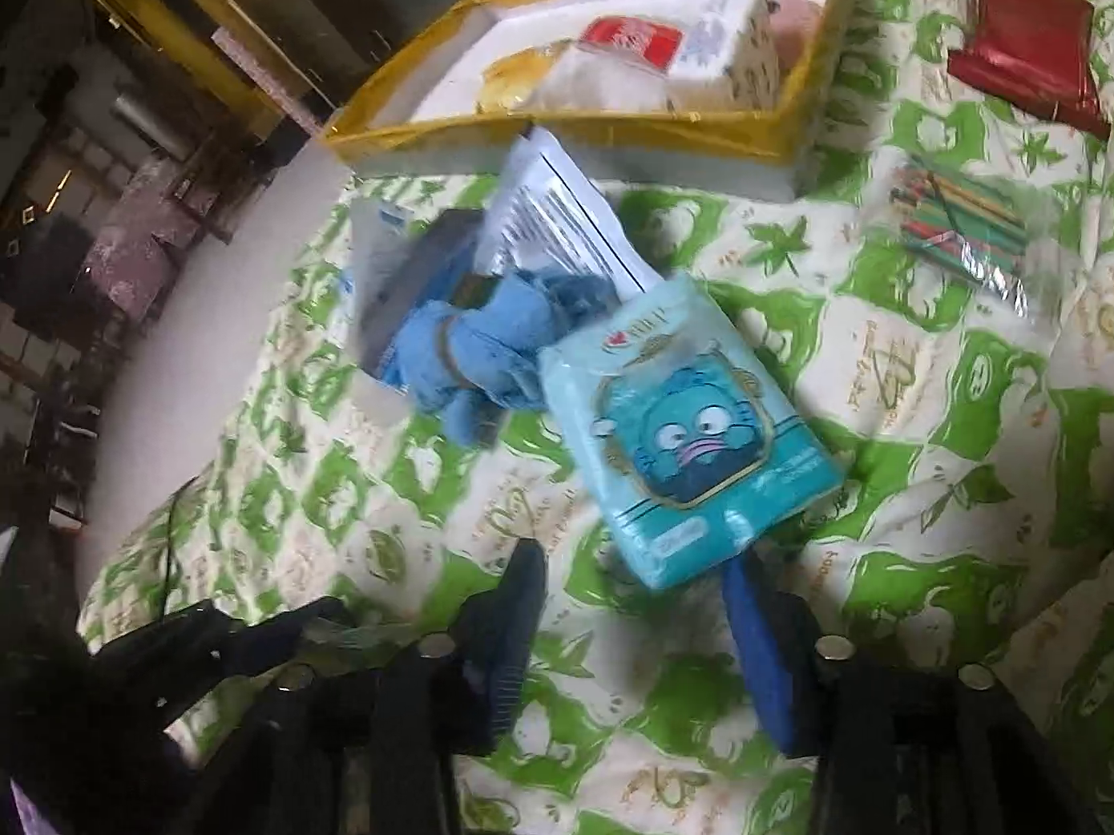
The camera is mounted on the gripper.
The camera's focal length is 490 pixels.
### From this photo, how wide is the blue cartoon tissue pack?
The blue cartoon tissue pack: about 54 mm.

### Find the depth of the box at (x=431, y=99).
Somewhere near 284 mm.

